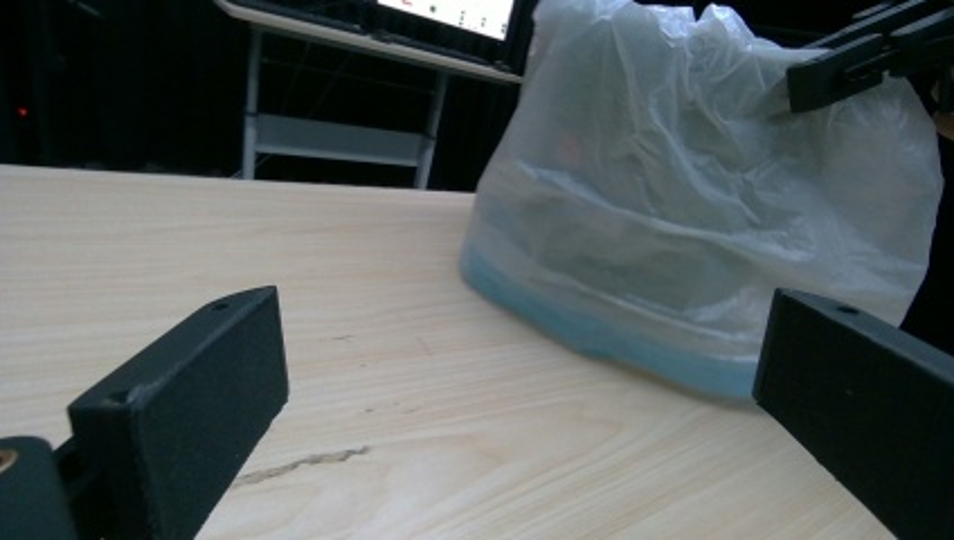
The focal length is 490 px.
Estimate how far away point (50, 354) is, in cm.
22.3
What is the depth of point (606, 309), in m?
0.315
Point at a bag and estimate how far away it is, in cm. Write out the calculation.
Position in the image: (678, 196)
Edge pixels: (506, 131), (925, 269)
Size in pixels = sqrt((925 - 506)^2 + (269 - 131)^2) = 441 px
Real size: about 26.8 cm
Distance = focal length * real size / size in pixels = 490 * 26.8 / 441 = 29.8 cm
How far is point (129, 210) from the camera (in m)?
0.352
